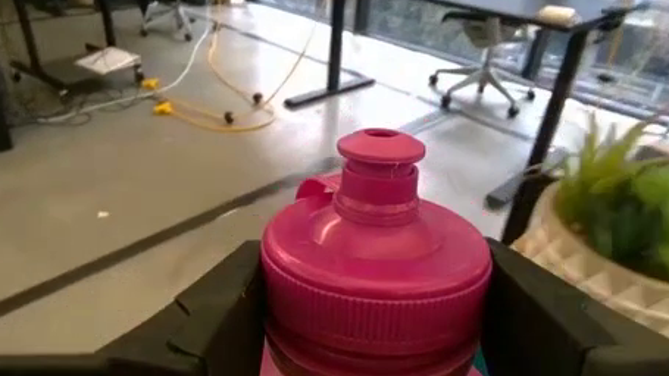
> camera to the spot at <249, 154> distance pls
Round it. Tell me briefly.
It's 2.4 m away.
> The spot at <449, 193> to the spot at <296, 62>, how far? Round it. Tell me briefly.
I get 1.9 m.
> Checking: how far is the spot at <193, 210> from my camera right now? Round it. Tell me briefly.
The spot at <193, 210> sits about 1.9 m away.
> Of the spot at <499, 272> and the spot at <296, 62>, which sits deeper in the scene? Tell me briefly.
The spot at <296, 62>, by depth.
